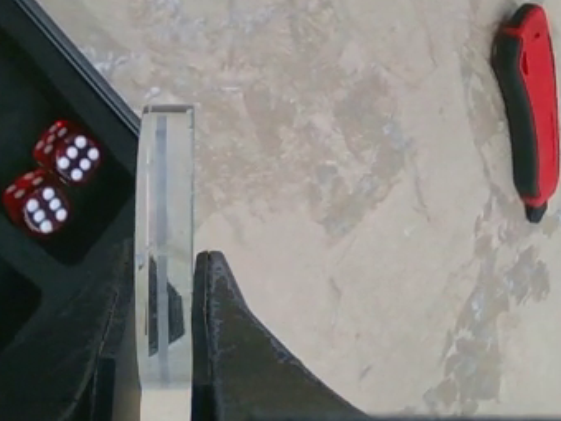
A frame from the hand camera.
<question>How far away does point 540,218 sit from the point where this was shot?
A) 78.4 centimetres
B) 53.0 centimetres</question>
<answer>B</answer>
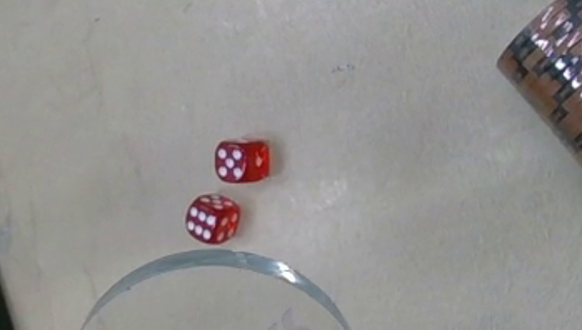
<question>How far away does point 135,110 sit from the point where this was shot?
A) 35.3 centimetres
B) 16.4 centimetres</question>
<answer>A</answer>
